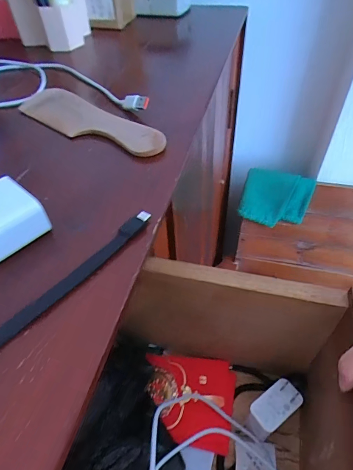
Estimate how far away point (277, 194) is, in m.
0.843
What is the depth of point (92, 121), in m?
0.310
